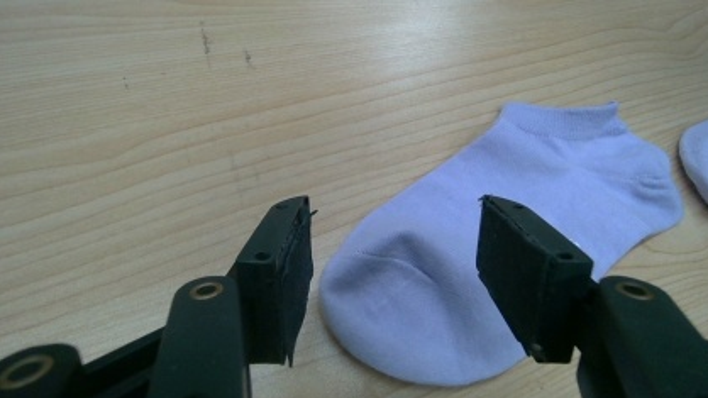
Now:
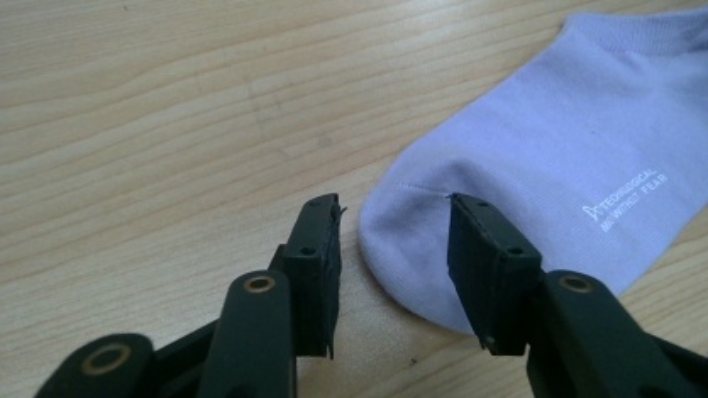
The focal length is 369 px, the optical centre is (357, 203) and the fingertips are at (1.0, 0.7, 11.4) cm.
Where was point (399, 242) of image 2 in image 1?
[354, 301]
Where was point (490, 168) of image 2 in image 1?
[430, 238]
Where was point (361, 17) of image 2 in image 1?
[332, 100]
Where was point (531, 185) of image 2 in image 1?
[464, 253]
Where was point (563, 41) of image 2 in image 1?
[498, 127]
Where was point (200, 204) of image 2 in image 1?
[184, 263]
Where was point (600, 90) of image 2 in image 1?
[527, 169]
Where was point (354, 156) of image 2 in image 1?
[320, 223]
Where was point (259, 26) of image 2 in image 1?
[243, 105]
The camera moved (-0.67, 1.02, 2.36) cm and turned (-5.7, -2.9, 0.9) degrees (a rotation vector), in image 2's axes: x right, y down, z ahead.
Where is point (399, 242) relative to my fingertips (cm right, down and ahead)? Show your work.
Same point in image 1: (354, 301)
Lens distortion: small
Corrected for the turn = (354, 301) rotated by (5.7, 2.9, -0.9) degrees = (374, 263)
Parallax in x = 374 - 399 = -25 px
Pixels from centre = 374 - 357 = 17 px
Depth = (focal length * move right - pixels from centre * move ahead) / parallax = (369 * (-0.67) - 17 * 2.36) / (-25) = (-247.23 - 40.12) / (-25) = -287.35 / (-25) = 11.5 cm
Right of the camera = (x - centre x) * depth / focal length = (399 - 357) * 11.5 / 369 = 1.3 cm
Down from the camera = (y - centre y) * depth / focal length = (242 - 203) * 11.5 / 369 = 1.2 cm
Offset = (right, down, depth) - fingertips = (1.3, 1.2, 11.5) - (1.0, 0.7, 11.4) = (0.3, 0.5, 0.1) cm
Is that point where the fingertips would close? yes
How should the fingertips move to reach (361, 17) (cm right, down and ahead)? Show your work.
Same point in image 1: (332, 100)
Lens distortion: small
Corrected for the turn = (332, 100) rotated by (5.7, 2.9, -0.9) degrees = (348, 60)
Parallax in y = 60 - 17 = 43 px
Pixels from centre = 60 - 203 = -143 px
Depth = (focal length * move down - pixels from centre * move ahead) / parallax = (369 * 1.02 - (-143) * 2.36) / 43 = (376.38 - (-337.48)) / 43 = 713.86 / 43 = 16.6 cm
Right of the camera = (x - centre x) * depth / focal length = (361 - 357) * 16.6 / 369 = 0.2 cm
Down from the camera = (y - centre y) * depth / focal length = (17 - 203) * 16.6 / 369 = -8.4 cm
Offset = (right, down, depth) - fingertips = (0.2, -8.4, 16.6) - (1.0, 0.7, 11.4) = (-0.8, -9.1, 5.2) cm
Is that point where the fingertips would close? no
